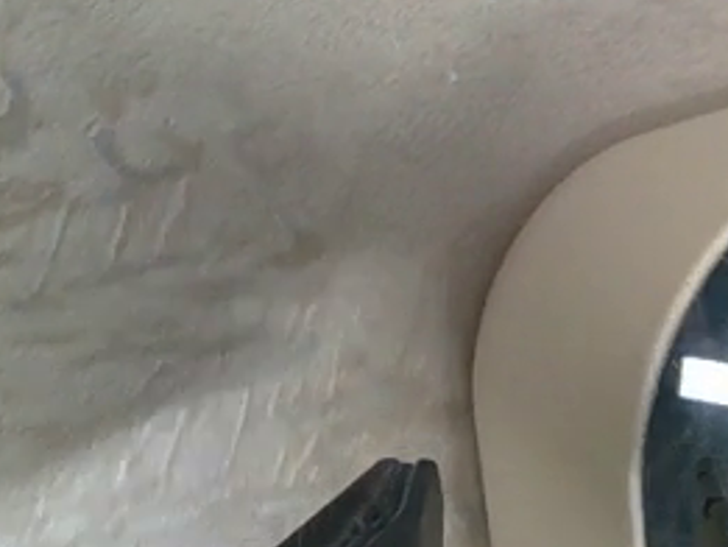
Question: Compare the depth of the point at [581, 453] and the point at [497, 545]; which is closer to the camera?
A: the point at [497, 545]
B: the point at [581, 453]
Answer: B

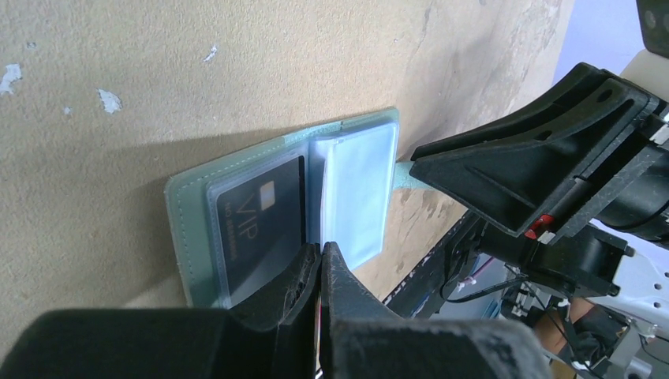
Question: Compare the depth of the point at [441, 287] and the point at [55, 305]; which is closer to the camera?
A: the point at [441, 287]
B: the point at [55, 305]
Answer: B

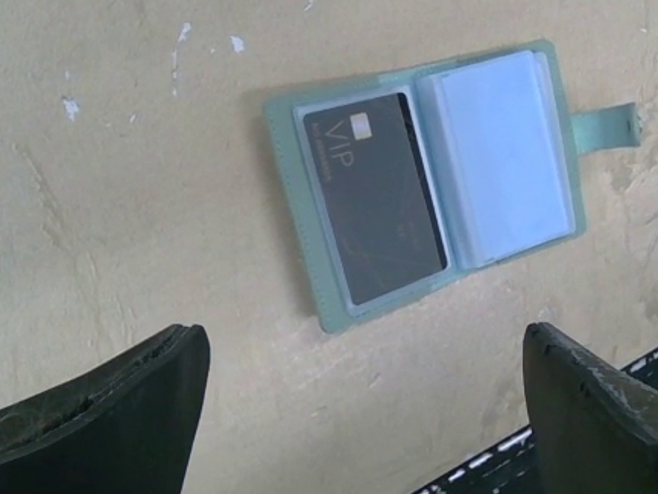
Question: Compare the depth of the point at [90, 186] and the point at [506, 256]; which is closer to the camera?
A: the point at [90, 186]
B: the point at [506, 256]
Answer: A

